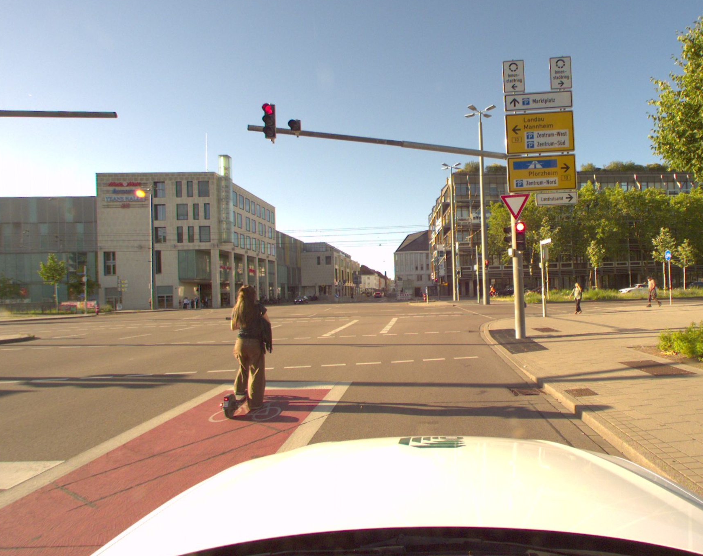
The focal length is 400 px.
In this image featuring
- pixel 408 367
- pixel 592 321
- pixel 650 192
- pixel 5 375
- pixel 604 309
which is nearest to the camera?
pixel 408 367

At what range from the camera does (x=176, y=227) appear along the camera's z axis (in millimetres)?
67784

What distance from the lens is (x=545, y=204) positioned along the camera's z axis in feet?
33.8

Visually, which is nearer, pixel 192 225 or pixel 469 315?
pixel 469 315

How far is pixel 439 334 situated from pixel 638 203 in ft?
171

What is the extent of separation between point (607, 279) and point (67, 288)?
86.0m

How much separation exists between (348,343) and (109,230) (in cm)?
6818

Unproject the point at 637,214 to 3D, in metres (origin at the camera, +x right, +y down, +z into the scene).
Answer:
(42.82, -9.33, 52.17)

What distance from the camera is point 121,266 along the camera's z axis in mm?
68378

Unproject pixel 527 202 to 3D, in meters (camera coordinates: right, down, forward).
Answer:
(5.15, -2.17, 10.75)

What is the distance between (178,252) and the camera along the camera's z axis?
221 feet

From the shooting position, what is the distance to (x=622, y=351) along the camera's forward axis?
7.13 meters

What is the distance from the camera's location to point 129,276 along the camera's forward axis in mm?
68190

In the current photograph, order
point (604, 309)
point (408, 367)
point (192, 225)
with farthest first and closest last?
1. point (192, 225)
2. point (604, 309)
3. point (408, 367)

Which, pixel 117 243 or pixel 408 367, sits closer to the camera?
pixel 408 367

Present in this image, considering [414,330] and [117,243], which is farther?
[117,243]

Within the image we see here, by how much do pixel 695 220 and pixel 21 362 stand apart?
7179cm

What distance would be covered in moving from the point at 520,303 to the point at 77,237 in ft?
223

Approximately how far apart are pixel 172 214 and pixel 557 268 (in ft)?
205

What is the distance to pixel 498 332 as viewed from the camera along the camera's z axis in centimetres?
1215

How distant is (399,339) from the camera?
1157 cm

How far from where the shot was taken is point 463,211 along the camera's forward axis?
6494 centimetres

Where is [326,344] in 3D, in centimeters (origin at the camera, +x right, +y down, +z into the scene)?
(-58, 182, 1114)
